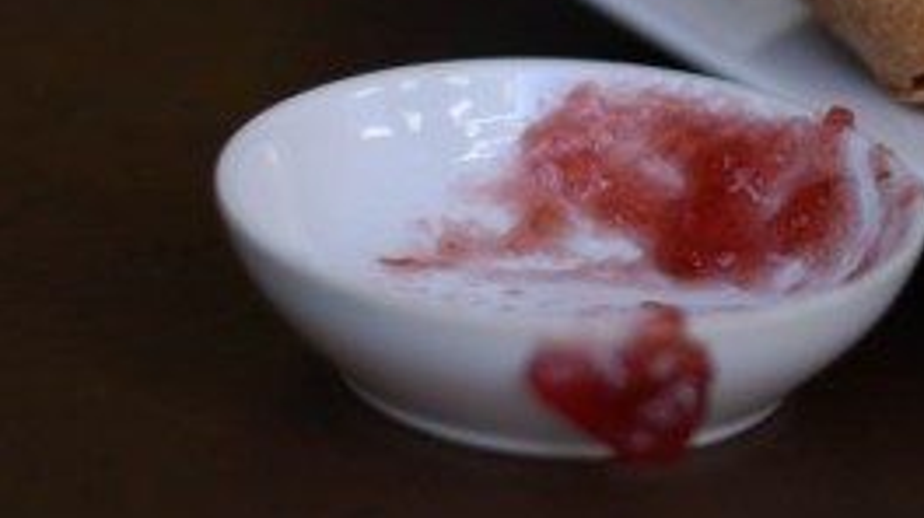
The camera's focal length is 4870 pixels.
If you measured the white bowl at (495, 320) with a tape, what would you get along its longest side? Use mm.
60
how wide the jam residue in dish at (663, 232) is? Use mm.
44
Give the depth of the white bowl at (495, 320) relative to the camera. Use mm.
422
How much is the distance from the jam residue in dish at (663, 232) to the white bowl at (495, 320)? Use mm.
34
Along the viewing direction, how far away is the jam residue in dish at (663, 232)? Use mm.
454
